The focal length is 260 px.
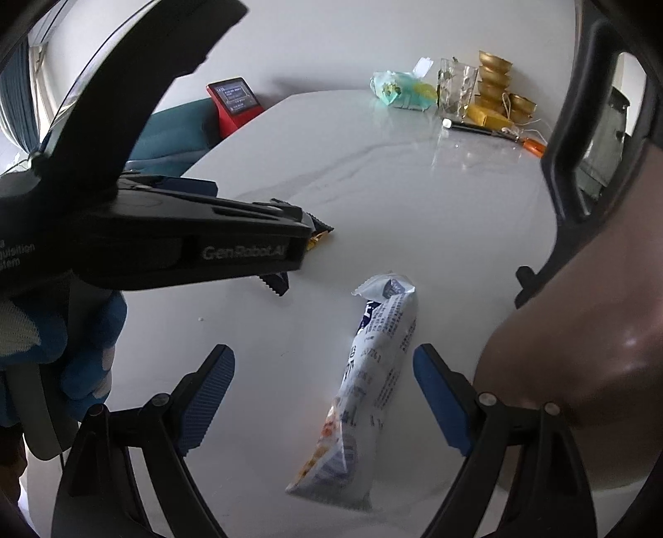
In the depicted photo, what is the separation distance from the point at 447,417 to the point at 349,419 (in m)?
0.043

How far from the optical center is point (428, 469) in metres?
0.105

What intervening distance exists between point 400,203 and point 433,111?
1.329ft

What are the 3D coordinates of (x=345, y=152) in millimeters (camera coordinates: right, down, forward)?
(27, -165, 307)

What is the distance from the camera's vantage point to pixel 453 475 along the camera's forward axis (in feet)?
0.329

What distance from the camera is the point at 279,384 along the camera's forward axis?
0.142 metres

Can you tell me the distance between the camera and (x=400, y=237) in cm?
21.1

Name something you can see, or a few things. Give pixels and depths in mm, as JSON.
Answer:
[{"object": "white packet", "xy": [365, 385], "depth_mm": 108}]

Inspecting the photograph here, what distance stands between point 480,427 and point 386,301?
0.091 meters

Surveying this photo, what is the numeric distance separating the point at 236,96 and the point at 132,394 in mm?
814

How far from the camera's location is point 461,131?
0.384m

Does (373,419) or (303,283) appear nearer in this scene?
(373,419)

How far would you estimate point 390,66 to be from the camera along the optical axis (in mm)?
536

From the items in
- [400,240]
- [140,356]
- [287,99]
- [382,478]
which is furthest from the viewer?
[287,99]

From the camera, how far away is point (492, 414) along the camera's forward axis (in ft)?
0.198

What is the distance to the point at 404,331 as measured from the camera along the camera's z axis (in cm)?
13.6

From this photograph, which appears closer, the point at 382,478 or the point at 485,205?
the point at 382,478

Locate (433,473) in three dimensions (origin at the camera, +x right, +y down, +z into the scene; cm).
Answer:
(6.2, 11.1, 10.3)
